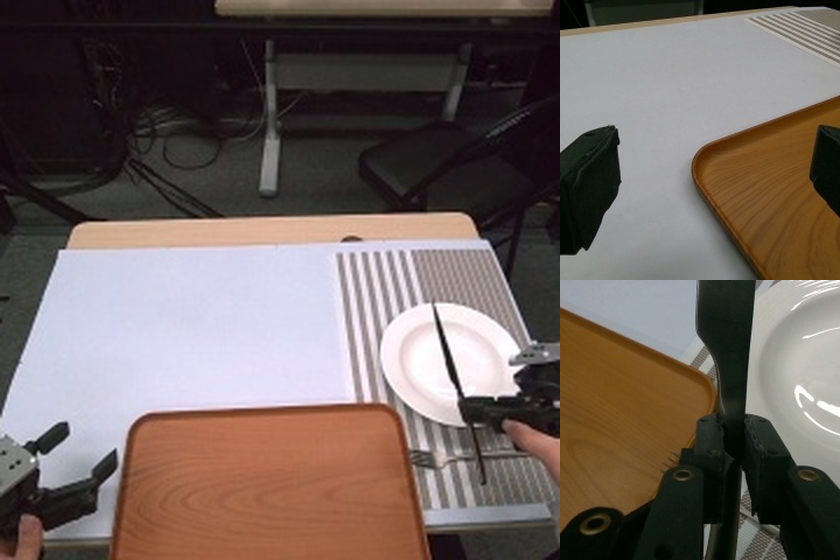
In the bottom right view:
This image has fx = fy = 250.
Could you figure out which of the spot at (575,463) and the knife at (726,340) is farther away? The spot at (575,463).
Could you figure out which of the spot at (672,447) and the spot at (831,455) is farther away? The spot at (672,447).
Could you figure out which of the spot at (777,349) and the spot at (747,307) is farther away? The spot at (777,349).
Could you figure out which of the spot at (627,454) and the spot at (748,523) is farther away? The spot at (627,454).
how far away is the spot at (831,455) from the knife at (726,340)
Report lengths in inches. 5.1 in.
